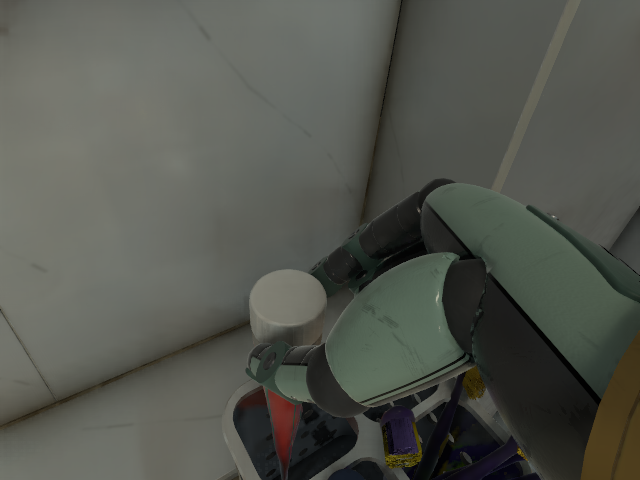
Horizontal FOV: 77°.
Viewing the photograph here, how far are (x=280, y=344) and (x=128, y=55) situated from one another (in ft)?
0.550

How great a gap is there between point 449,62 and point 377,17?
0.058m

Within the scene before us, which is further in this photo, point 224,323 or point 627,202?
point 627,202

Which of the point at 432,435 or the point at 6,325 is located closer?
the point at 432,435

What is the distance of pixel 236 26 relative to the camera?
221 millimetres

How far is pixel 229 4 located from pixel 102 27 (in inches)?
2.54

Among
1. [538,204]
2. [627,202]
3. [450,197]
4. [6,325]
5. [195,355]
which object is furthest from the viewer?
[627,202]

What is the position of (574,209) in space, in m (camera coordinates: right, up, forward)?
(0.239, 0.029, 0.378)

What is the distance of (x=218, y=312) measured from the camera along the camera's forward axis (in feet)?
1.134

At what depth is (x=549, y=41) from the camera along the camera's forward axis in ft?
0.668

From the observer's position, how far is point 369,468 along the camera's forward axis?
0.298m

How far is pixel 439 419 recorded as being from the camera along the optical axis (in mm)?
217

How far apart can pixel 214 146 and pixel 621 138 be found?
0.335 meters

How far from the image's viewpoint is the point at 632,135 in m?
0.352

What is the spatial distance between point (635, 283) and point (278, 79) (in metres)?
0.233

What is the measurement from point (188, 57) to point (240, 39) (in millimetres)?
32

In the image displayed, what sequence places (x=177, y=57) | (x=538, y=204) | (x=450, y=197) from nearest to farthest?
(x=450, y=197) < (x=177, y=57) < (x=538, y=204)

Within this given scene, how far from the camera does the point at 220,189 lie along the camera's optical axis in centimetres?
27.6

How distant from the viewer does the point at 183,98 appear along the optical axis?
227 millimetres

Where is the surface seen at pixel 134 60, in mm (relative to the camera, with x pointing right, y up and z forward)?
(-94, 91, 203)

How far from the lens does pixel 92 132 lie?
21.1 centimetres

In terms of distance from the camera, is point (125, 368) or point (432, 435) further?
point (125, 368)

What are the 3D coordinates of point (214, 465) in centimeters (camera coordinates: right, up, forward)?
(-7.3, -15.5, 27.7)
